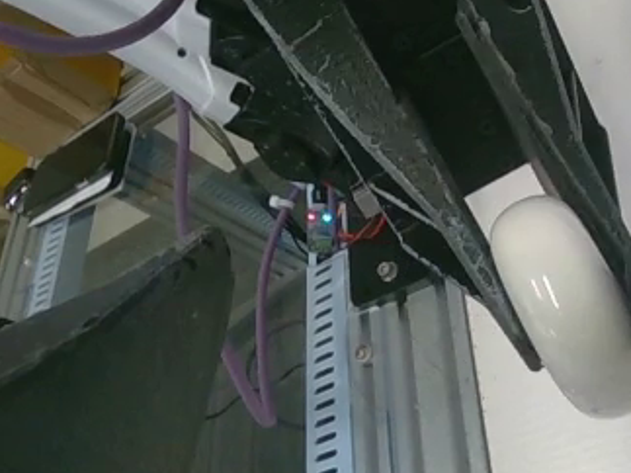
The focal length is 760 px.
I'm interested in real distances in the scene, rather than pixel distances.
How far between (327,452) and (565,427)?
0.16 metres

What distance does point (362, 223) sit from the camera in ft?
1.81

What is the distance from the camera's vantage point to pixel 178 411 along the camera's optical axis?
12.8 centimetres

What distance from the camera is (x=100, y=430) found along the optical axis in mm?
100

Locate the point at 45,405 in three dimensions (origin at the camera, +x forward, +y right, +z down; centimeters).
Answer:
(8.7, -2.8, 1.7)

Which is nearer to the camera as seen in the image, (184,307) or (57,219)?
(184,307)

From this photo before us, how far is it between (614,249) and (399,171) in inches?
2.12

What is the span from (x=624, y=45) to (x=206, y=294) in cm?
40.7

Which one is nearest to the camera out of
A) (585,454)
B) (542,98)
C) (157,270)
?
(157,270)

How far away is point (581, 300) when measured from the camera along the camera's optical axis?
14.5 cm

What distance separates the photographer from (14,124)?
2.973ft

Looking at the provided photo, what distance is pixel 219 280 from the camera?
0.15 meters

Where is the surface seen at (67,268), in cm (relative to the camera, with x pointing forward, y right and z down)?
(83.5, -25.0, 3.0)

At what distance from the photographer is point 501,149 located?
0.749 feet

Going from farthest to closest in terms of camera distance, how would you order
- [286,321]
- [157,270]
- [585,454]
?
[286,321]
[585,454]
[157,270]

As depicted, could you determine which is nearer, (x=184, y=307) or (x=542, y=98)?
(x=184, y=307)

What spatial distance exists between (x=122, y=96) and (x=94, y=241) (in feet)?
0.55

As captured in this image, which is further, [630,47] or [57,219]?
[57,219]

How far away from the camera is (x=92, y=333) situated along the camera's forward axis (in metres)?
0.10

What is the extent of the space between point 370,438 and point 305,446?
6.3 centimetres

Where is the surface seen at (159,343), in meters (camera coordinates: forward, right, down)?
(0.118, -0.022, 0.015)

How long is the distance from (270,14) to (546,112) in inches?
2.84

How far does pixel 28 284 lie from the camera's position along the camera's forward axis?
85.4cm
